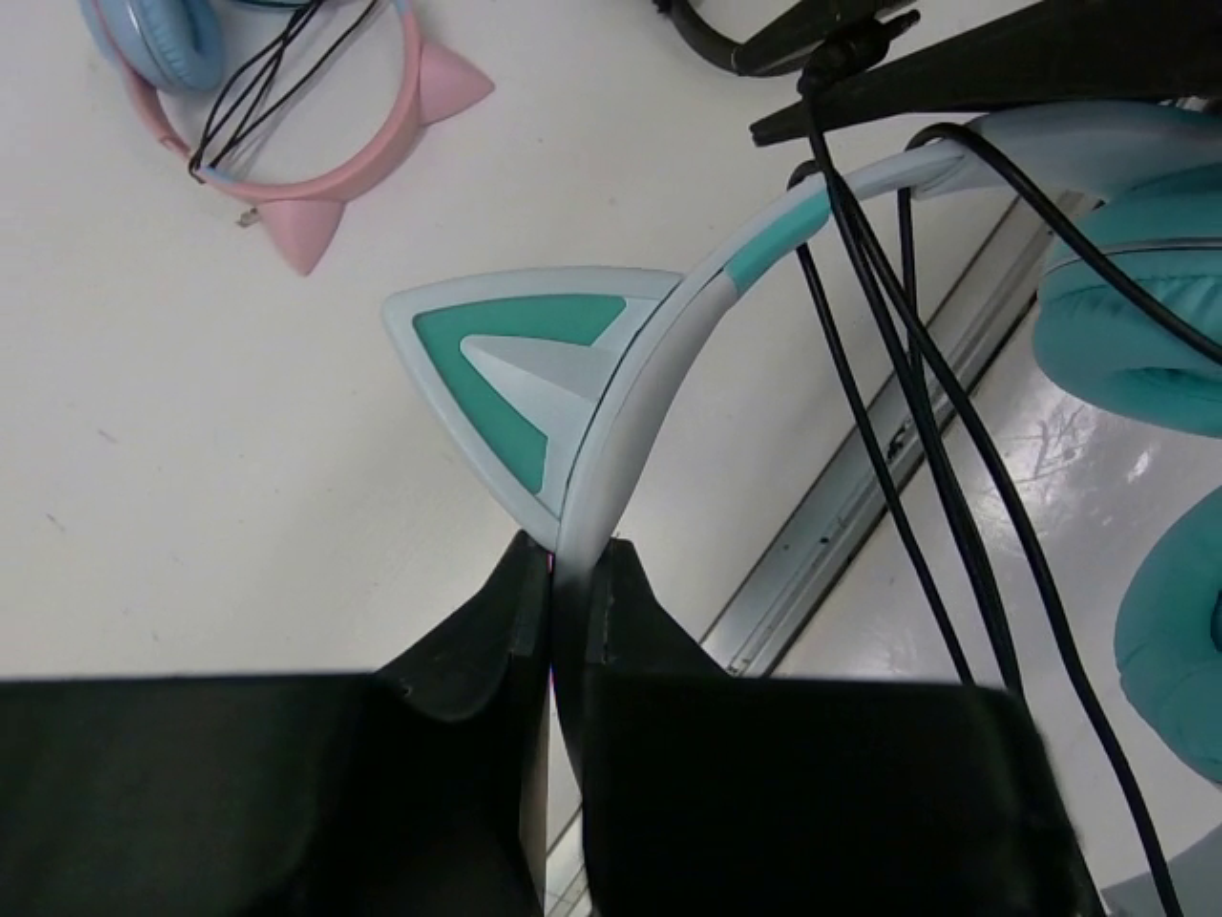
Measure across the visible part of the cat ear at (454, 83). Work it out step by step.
Actual size ≈ 4.4 cm
Edges: (421, 83), (491, 83)
Size in the image = 491 - 421 = 70 px
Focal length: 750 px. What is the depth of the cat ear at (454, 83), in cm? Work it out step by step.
Depth = focal length * actual size / size in the image = 750 * 4.4 / 70 = 47.1 cm
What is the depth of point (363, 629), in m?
0.450
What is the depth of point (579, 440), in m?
0.129
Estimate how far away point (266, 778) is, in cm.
3.1
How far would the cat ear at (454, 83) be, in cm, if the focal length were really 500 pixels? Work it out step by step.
Depth = focal length * actual size / size in the image = 500 * 4.4 / 70 = 31.4 cm
